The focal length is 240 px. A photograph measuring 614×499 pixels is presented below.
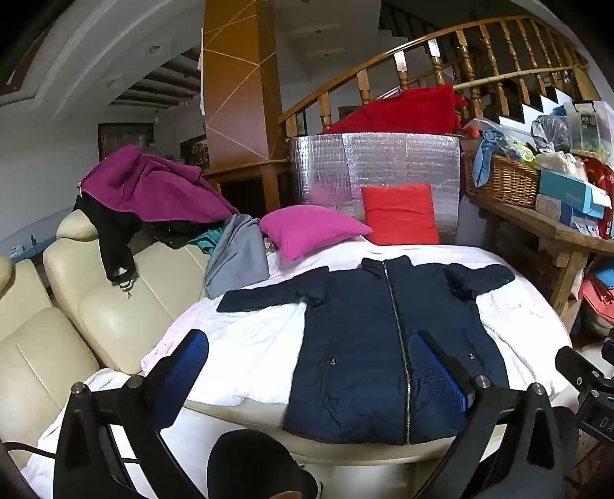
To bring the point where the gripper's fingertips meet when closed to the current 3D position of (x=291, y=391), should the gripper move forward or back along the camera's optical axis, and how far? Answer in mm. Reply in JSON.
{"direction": "forward", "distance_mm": 300}

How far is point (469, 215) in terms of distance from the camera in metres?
1.208

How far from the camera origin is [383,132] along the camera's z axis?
1151 millimetres

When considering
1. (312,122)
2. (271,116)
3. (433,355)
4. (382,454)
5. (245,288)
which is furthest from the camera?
(312,122)

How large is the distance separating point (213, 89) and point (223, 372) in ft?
4.657

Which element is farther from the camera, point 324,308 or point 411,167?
point 411,167

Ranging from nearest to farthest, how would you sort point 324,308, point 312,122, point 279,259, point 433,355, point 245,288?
point 433,355 → point 324,308 → point 245,288 → point 279,259 → point 312,122

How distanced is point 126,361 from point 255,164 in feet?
3.507

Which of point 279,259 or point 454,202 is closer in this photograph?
point 279,259

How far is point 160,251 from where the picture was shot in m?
0.750

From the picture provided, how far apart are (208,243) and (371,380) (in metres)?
0.787

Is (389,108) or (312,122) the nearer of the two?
(389,108)

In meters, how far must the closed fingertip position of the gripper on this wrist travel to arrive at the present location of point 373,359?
0.394

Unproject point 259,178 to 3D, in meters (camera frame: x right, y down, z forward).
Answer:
(-0.253, -0.458, 1.213)

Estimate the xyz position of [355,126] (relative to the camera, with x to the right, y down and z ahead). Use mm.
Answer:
(282, -790, 1180)

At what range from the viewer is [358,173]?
1.295m

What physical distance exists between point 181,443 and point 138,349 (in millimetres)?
326

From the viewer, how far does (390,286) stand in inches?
28.17

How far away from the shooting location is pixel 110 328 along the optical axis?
0.477 m

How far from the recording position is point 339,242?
1.011 m

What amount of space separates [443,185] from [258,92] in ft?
3.853

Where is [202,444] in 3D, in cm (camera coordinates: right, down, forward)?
(-20.6, 36.3, 33.1)

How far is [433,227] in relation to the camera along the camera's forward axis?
113.8 cm

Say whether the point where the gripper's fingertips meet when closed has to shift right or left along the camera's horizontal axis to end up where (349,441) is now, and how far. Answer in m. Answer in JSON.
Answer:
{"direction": "right", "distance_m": 0.080}

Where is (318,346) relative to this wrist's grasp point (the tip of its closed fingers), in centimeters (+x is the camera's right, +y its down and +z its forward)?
(2.9, 15.7, 38.7)

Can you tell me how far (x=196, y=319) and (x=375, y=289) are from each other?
1.883 ft

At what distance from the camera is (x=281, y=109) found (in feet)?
4.315
